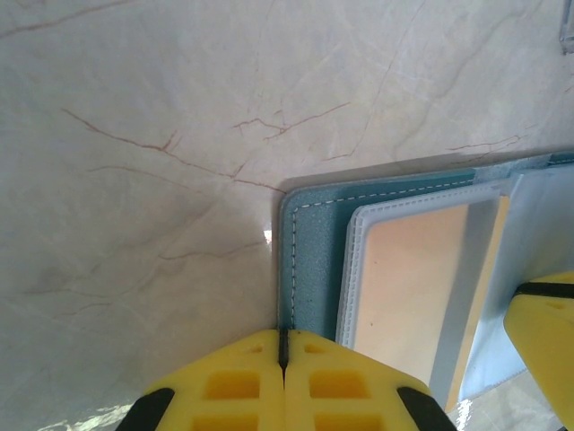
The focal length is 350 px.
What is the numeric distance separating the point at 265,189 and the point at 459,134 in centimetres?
5.9

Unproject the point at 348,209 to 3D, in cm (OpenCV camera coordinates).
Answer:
(1.6, -0.2, 8.7)

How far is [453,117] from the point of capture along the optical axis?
0.09 meters

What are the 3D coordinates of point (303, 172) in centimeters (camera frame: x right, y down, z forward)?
(0.5, -1.0, 7.9)

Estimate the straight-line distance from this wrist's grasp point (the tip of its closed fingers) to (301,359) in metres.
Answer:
0.02

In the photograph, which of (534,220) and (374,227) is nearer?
(374,227)

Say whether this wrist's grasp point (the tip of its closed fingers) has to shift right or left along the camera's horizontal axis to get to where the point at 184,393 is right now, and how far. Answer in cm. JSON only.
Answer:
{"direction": "left", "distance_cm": 1.8}

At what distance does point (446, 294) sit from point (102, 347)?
0.10 m

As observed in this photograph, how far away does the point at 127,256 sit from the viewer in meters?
0.07

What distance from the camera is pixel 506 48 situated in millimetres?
94

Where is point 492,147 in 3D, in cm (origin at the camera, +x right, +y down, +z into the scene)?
(6.4, -2.1, 10.6)

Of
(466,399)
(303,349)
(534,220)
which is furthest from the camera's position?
(466,399)

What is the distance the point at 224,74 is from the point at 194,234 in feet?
0.10

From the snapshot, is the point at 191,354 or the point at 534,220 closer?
the point at 191,354

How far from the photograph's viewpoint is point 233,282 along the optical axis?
0.08 metres

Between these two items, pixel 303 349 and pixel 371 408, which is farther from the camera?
pixel 303 349

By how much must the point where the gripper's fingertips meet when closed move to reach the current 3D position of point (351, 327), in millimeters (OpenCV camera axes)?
(18, -4, 5)

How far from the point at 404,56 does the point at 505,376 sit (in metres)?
0.17

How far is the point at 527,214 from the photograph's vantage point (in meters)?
0.12

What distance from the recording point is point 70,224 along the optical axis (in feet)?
0.20

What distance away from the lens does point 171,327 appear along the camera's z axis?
7.8cm

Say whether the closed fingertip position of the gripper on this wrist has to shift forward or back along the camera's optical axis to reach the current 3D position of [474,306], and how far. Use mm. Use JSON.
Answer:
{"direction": "forward", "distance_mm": 30}

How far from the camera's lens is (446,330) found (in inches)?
4.74

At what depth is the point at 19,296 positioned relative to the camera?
6.2cm

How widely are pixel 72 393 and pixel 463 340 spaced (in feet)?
0.40

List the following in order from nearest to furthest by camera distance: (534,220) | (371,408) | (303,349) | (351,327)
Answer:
(371,408)
(303,349)
(351,327)
(534,220)

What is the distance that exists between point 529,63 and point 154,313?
12.0 cm
